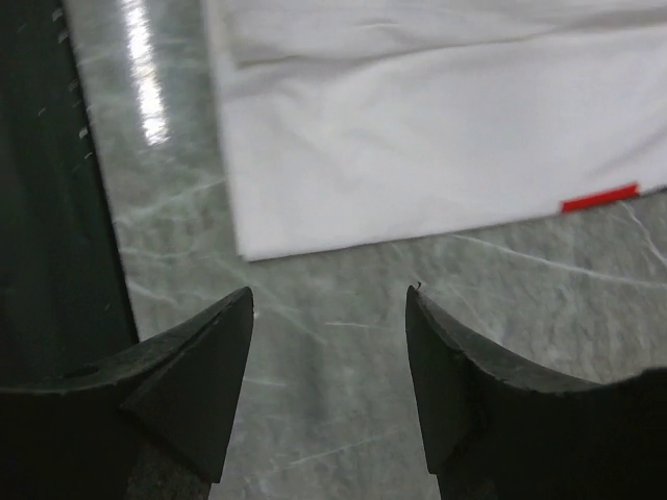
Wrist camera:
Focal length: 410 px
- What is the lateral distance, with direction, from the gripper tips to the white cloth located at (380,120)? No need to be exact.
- Right: 3 centimeters.
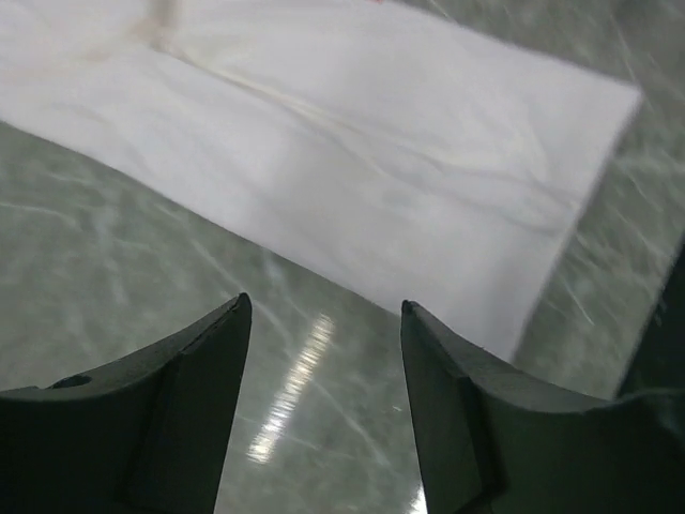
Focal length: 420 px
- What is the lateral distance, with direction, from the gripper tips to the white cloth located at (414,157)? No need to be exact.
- Right: 7 centimeters.
